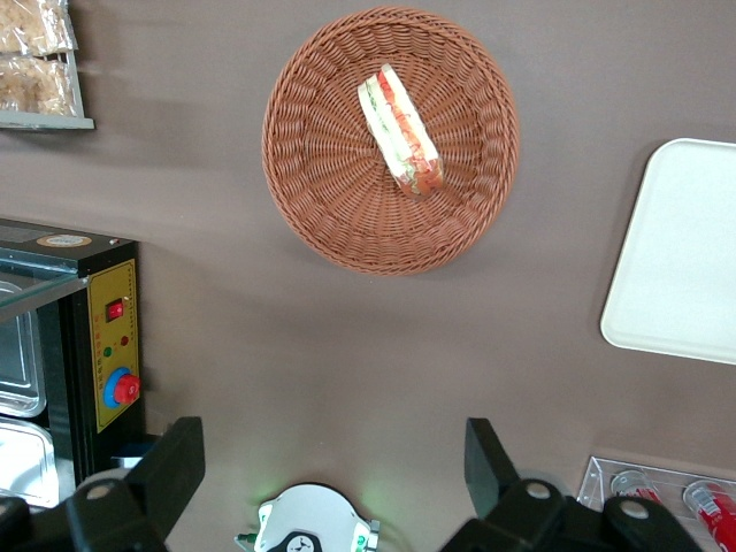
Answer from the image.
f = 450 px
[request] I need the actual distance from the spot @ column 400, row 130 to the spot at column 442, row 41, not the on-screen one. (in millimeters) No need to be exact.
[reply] 117mm
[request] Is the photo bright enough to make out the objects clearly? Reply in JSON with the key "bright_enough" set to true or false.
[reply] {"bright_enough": true}
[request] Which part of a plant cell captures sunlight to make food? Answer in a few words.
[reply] The chloroplast
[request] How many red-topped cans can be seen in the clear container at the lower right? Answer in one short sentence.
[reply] There are two cans in the clear container.
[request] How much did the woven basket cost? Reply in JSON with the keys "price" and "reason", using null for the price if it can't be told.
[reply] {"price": null, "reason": "The photo can't show what the basket cost."}
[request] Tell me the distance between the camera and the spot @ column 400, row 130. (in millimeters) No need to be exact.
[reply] 449mm
